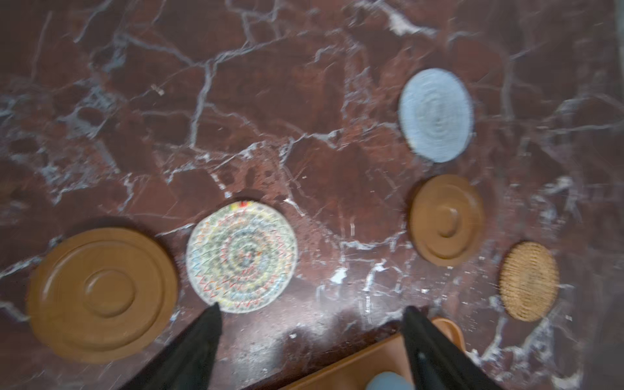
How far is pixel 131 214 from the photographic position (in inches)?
8.03

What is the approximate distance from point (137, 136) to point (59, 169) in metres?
0.067

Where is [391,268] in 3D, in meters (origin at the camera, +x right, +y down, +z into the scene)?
(0.098, 0.085, 0.268)

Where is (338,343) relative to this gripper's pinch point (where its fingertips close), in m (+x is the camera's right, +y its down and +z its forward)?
(0.032, 0.109, 0.158)

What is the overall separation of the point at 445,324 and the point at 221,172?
1.051 ft

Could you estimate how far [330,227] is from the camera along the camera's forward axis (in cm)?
24.9

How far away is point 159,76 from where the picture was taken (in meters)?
0.209

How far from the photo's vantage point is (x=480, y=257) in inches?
11.87

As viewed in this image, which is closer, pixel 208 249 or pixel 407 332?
pixel 407 332

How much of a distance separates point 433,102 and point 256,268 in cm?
27.9

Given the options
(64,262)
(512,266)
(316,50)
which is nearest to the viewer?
(64,262)

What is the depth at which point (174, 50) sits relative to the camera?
0.695 feet

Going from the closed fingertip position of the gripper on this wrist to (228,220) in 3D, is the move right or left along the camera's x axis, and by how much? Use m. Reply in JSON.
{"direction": "left", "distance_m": 0.081}

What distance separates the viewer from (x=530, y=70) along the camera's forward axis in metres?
0.322

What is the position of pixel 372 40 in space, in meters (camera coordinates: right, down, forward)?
(0.074, -0.171, 0.261)

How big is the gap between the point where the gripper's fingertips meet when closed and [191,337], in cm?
4.5

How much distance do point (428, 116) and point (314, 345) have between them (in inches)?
11.37

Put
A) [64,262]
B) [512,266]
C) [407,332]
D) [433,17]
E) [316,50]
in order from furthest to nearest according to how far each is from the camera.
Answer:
[512,266]
[433,17]
[316,50]
[64,262]
[407,332]

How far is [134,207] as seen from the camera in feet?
0.671

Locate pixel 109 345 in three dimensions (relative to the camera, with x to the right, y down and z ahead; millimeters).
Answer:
(-178, 125, 193)

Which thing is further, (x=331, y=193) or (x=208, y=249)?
(x=331, y=193)

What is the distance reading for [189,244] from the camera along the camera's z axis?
209mm

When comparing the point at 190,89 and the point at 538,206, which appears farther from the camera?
the point at 538,206

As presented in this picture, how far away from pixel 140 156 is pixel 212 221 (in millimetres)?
86

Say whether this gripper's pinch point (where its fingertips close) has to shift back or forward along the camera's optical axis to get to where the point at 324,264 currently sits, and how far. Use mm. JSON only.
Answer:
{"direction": "forward", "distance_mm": 153}

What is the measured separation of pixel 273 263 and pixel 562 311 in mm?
455

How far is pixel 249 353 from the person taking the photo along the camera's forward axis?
0.229 m
